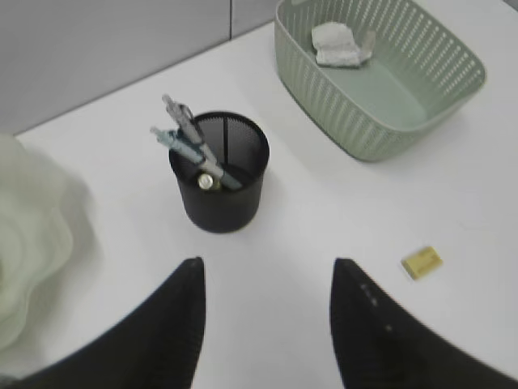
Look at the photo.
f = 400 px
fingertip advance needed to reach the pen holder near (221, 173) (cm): 19.3
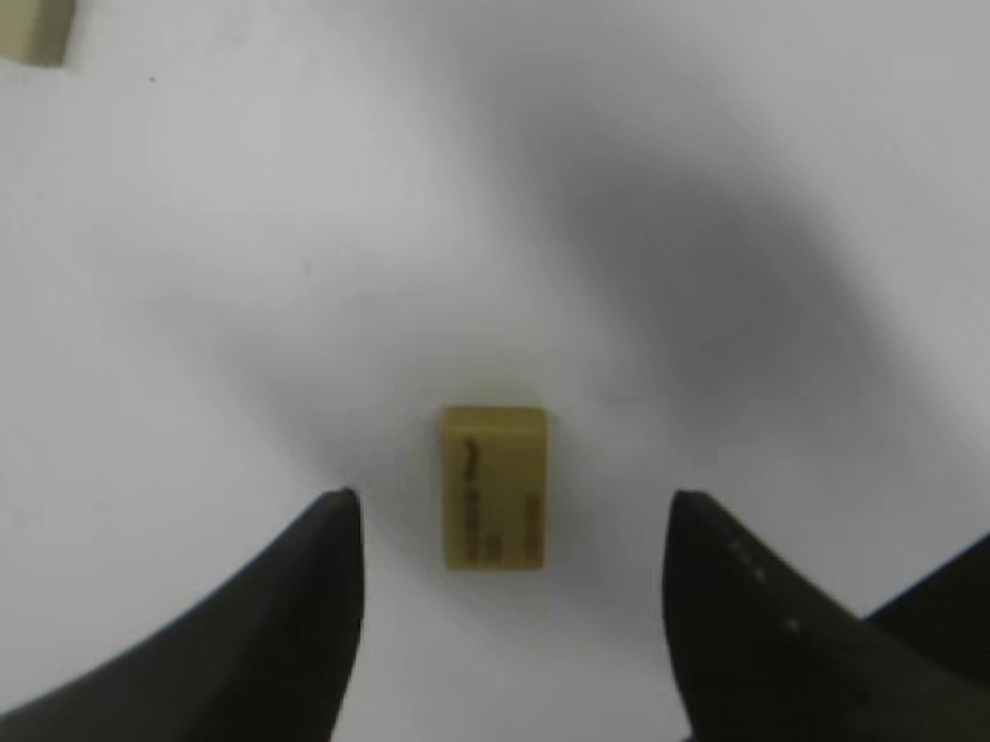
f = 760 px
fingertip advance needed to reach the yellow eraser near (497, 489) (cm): 2.9
